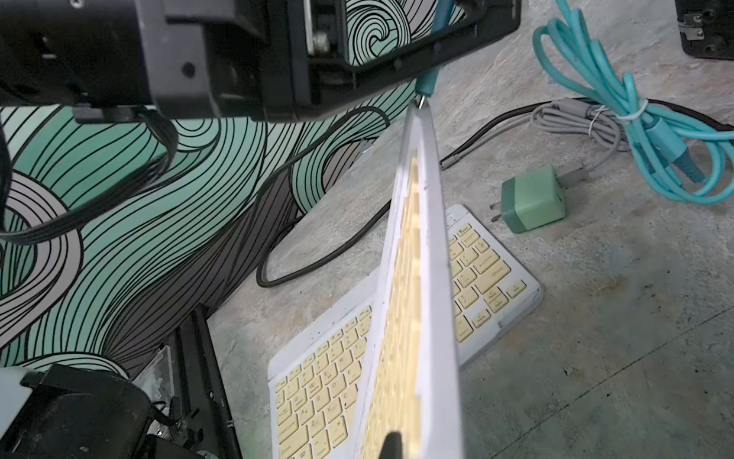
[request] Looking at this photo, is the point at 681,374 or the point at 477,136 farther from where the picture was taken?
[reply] The point at 477,136
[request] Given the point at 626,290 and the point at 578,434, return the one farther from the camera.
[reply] The point at 626,290
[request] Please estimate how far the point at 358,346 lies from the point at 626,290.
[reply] 21 cm
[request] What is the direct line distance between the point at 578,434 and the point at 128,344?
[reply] 58 cm
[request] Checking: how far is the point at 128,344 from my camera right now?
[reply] 59 cm
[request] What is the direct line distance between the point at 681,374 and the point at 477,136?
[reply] 30 cm
